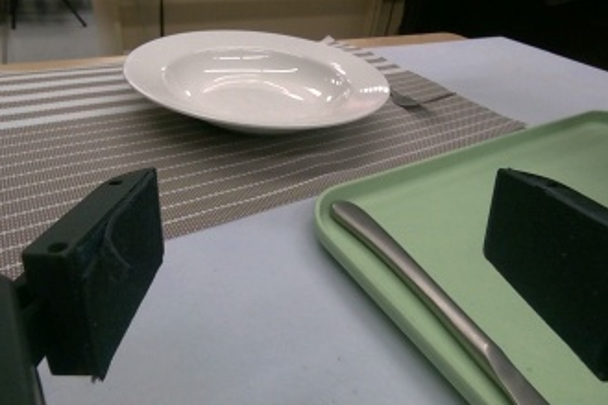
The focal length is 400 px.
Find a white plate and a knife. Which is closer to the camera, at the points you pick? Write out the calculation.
White plate: at (265, 84), depth ~ 37.3 cm
Knife: at (350, 215), depth ~ 22.0 cm
Depths: 22.0 < 37.3
Closer to the camera: knife
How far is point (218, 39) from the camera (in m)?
0.385
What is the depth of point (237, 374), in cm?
15.1
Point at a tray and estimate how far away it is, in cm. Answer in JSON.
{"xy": [599, 150], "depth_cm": 33.8}
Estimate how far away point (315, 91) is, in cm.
36.4
